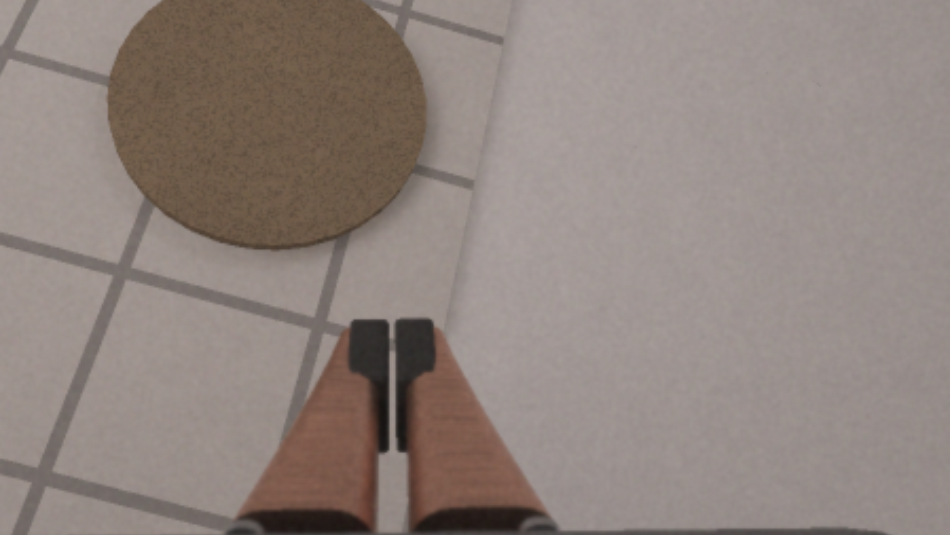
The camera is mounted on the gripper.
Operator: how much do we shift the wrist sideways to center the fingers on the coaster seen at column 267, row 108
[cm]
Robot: 3.7 to the left
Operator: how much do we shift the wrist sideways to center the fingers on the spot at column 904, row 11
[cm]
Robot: 19.5 to the right
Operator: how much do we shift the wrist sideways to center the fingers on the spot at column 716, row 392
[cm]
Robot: 9.5 to the right
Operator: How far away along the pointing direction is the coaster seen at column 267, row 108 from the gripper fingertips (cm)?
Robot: 12.1
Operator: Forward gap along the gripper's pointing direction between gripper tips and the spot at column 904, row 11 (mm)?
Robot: 203
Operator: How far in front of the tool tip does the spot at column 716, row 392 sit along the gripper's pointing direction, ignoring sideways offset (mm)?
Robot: 81
